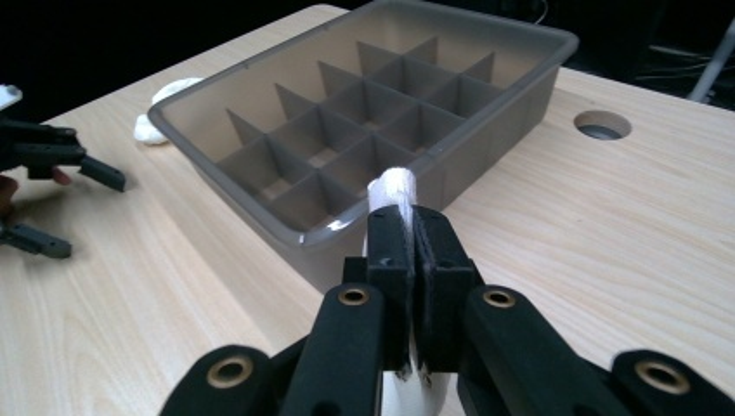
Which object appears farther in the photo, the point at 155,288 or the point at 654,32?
the point at 654,32

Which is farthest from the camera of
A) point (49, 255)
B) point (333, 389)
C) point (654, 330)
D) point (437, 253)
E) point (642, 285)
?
point (49, 255)

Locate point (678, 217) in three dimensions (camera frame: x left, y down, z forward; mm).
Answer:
(-230, 7, 275)

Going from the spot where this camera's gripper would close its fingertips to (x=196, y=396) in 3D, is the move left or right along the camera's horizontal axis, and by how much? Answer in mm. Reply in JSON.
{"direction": "left", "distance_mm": 32}

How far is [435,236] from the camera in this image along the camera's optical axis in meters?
0.088

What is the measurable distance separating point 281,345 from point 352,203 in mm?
107

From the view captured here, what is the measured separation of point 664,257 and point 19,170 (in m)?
0.631

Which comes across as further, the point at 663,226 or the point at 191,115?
the point at 191,115

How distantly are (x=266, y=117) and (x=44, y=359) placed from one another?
273 mm

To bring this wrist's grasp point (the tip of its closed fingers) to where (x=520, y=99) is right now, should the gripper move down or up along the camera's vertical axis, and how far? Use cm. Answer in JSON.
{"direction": "up", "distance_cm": 9.3}

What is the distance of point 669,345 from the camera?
214mm

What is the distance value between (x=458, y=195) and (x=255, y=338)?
19.0 cm

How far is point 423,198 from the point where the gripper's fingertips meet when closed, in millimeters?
157

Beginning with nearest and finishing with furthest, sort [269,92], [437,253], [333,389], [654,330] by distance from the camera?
[333,389]
[437,253]
[654,330]
[269,92]

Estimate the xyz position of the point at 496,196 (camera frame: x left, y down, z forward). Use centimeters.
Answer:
(-10.7, -0.9, 31.2)

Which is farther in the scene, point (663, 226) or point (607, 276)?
point (663, 226)

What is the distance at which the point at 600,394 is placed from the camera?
48 mm

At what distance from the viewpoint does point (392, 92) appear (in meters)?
0.354

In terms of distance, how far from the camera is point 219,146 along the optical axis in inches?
14.85

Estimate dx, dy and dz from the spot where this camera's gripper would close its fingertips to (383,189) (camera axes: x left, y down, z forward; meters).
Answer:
(0.003, -0.013, 0.018)

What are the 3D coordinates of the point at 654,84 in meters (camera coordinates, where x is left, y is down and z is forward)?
(-1.169, -0.504, 1.520)

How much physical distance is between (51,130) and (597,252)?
0.469 m

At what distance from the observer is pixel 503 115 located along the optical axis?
28.9cm

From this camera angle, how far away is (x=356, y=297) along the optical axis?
72 millimetres

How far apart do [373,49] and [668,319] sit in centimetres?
36.5

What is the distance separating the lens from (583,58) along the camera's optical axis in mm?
1489

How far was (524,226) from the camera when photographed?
288 mm
